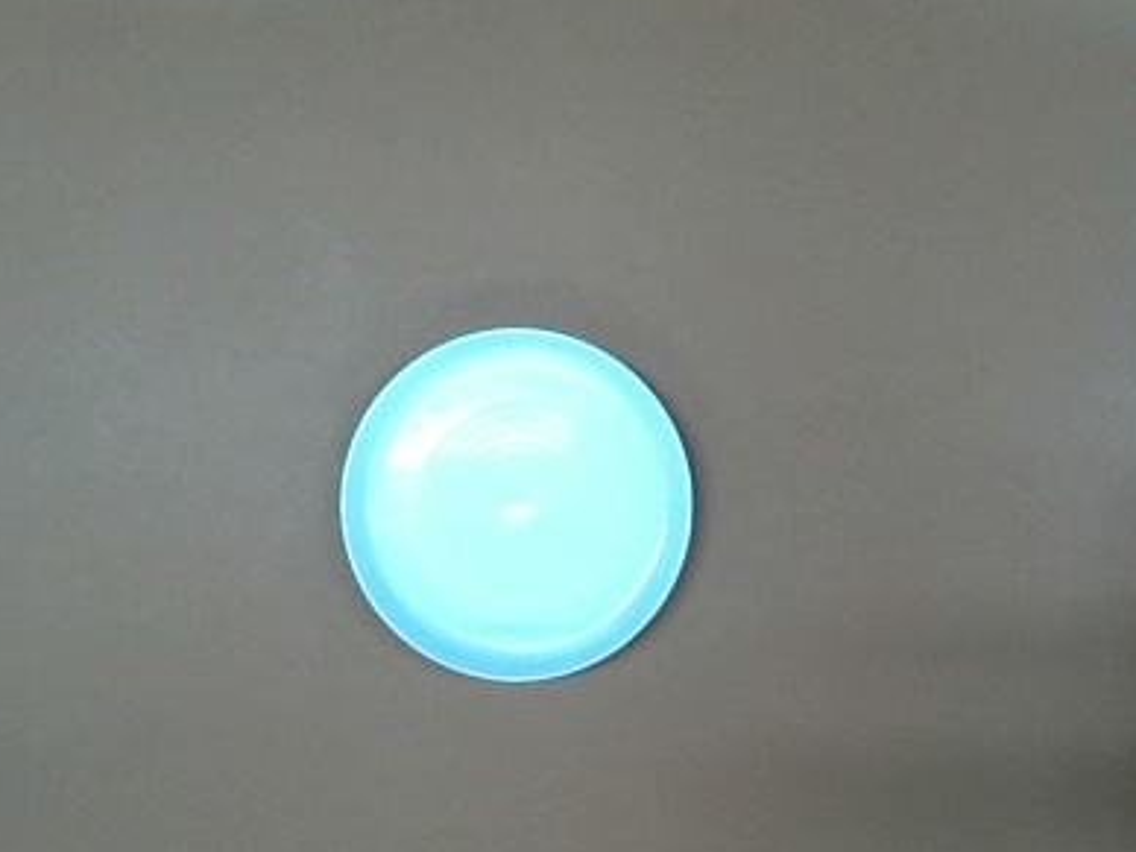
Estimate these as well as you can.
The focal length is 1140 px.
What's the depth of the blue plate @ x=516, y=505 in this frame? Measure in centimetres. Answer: Approx. 61 centimetres
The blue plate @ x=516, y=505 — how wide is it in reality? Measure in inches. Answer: Approx. 7 inches
